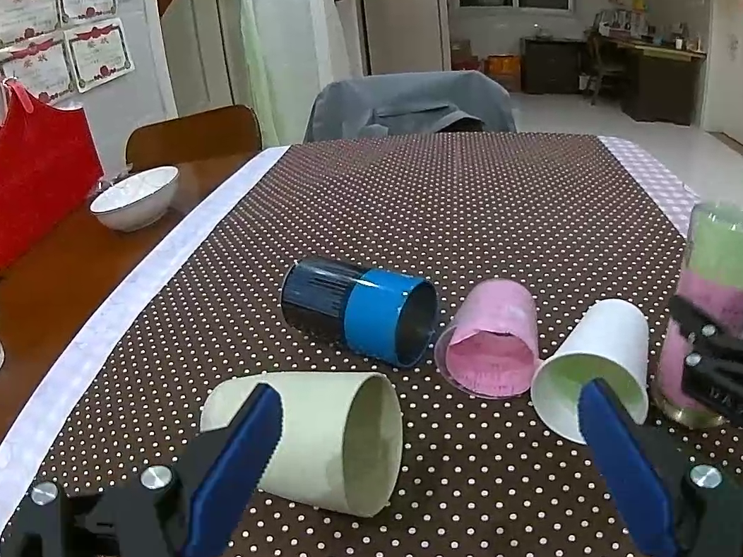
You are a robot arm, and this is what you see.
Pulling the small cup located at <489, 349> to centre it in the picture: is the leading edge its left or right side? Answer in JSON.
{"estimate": "left"}
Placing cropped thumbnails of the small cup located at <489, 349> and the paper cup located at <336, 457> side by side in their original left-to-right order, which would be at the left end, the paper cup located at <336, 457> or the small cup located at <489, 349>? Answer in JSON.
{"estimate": "the paper cup"}
